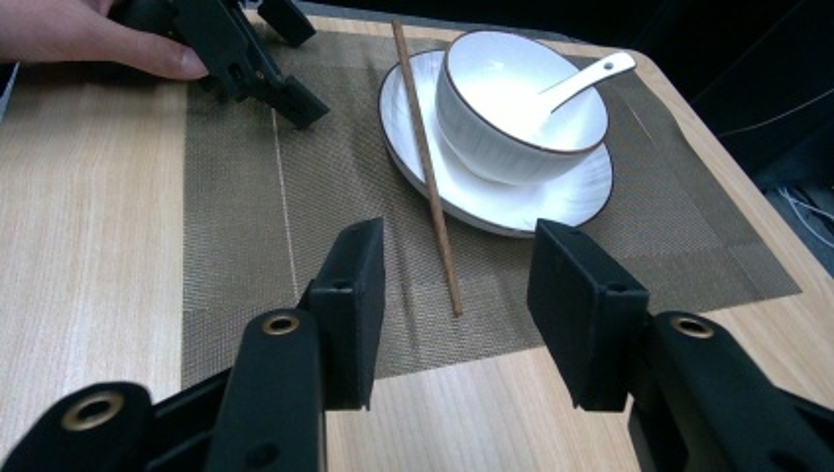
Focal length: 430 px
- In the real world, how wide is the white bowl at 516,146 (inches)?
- approximately 4.3 inches
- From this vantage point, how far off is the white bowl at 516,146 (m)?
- approximately 0.242 metres
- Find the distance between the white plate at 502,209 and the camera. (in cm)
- approximately 29.9 centimetres
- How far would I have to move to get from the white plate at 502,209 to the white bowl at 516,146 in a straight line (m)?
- approximately 0.066 metres
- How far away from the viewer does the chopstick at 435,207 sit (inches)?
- approximately 9.7 inches
